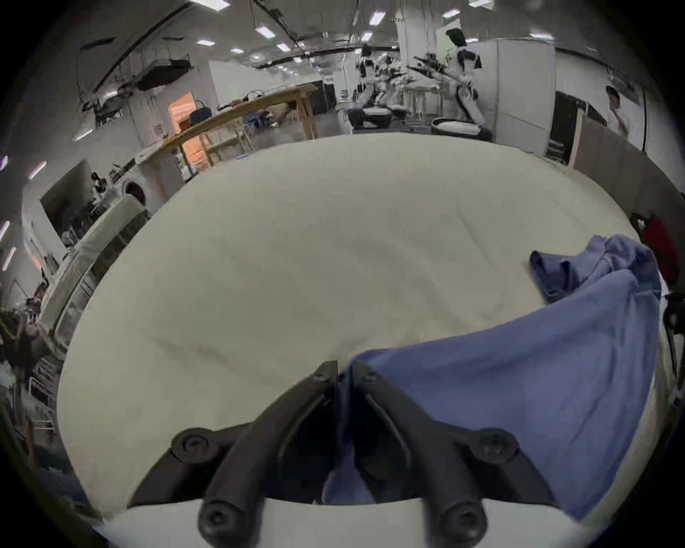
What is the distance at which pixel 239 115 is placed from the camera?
105.7 cm

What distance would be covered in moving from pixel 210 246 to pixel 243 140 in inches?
105.14

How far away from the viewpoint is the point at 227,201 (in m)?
0.44

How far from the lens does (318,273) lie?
0.23 meters

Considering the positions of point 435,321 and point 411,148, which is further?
point 411,148

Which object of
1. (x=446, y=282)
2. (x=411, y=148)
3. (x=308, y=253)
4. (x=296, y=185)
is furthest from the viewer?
(x=411, y=148)

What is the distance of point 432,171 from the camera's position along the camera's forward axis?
1.307 feet

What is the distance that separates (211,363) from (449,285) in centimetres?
26.3

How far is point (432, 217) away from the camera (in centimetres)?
27.9

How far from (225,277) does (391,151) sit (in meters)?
0.56

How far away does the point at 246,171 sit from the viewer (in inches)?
23.18

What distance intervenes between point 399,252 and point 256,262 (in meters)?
0.19

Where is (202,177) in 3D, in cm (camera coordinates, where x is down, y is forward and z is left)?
(-46.2, 73.7, 66.2)

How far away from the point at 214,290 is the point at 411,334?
0.24 metres

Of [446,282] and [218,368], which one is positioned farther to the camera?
[446,282]

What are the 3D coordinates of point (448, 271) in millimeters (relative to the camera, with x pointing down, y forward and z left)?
(-4, 210, -120)

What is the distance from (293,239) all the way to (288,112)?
7117 millimetres

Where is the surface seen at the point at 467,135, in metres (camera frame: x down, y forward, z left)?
(-1.477, 1.539, -1.314)

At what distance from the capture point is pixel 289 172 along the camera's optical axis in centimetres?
49.0

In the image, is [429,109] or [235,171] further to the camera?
[429,109]

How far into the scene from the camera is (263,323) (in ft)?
0.64

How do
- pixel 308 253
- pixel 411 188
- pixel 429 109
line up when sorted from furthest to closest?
1. pixel 429 109
2. pixel 411 188
3. pixel 308 253

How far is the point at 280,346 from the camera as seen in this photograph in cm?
17.7
